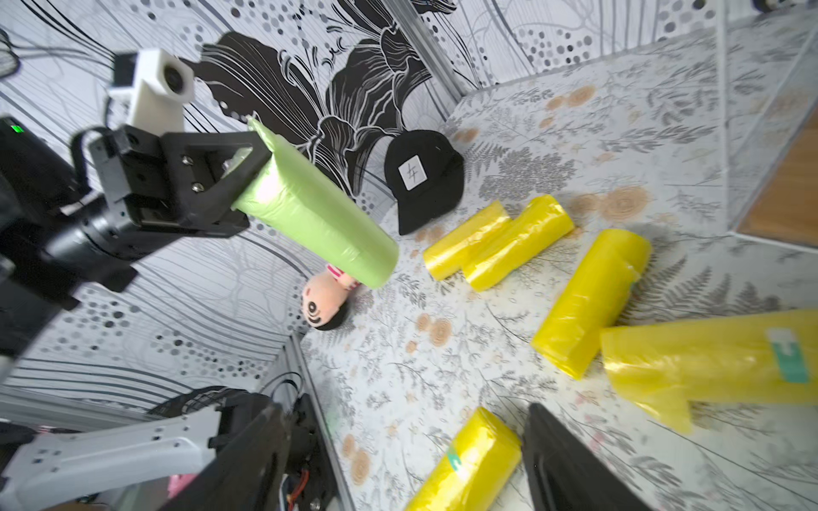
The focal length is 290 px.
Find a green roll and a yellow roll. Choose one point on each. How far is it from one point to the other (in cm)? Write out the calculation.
Green roll: pixel (291, 197), depth: about 22.3 cm
Yellow roll: pixel (589, 305), depth: about 25.5 cm
Difference across the image: about 26.6 cm
Depth difference = 25.5 - 22.3 = 3.2 cm
Total distance = sqrt(difference across the image^2 + depth difference^2) = sqrt(26.6^2 + 3.2^2) = 26.8 cm
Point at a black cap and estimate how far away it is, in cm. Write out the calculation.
Position in the image: (421, 165)
Opposite edges: (414, 130), (436, 217)
Apparent size = sqrt((436 - 414)^2 + (217 - 130)^2) = 90 px
Physical size: about 18.2 cm
Distance = focal length * physical size / apparent size = 290 * 18.2 / 90 = 58.6 cm
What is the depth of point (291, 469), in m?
0.43
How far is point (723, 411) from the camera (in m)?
0.20
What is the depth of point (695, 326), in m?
0.20
